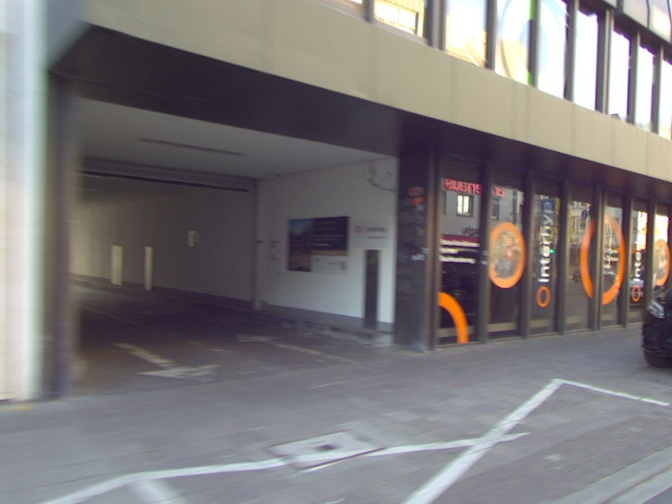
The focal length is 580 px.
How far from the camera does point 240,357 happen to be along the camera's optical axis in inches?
312

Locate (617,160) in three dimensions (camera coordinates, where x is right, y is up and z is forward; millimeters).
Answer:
(4551, 1420, 9100)

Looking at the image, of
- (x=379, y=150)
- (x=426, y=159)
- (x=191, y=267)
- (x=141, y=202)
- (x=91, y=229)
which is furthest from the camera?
(x=91, y=229)

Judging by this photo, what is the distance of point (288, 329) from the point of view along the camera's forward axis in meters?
10.8

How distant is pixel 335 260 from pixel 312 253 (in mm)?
742

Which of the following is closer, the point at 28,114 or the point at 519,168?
the point at 28,114

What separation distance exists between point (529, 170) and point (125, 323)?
8082mm

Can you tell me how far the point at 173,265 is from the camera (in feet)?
54.3

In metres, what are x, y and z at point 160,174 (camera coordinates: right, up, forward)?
(-3.33, 1.42, 11.29)

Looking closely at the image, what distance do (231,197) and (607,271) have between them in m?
8.97

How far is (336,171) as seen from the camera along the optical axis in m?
10.6

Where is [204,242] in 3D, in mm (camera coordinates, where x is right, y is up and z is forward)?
(-3318, 232, 14956)

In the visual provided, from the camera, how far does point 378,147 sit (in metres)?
9.64

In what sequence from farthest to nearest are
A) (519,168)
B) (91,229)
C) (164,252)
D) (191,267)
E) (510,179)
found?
(91,229), (164,252), (191,267), (510,179), (519,168)

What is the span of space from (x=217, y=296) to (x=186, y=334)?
4.43 meters

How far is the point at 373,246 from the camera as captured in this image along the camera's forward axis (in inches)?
383

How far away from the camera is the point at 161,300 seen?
1641 cm

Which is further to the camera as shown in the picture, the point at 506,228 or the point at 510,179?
the point at 510,179

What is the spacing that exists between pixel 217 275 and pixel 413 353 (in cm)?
730

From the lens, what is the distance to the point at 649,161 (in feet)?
32.4

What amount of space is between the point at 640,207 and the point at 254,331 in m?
10.7

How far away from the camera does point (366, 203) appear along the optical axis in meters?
9.96

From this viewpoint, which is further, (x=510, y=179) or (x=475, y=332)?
(x=510, y=179)
